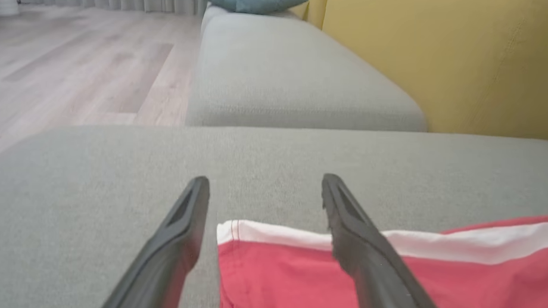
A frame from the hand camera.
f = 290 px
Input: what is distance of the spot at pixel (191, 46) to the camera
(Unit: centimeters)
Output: 220 cm
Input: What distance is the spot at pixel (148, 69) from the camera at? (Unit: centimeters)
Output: 168 cm
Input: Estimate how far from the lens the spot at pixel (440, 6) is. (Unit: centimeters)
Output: 73 cm
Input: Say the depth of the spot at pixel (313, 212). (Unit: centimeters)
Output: 29 cm
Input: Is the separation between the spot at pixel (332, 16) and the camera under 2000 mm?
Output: Yes
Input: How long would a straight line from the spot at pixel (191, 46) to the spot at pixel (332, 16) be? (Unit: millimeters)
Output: 1209 mm
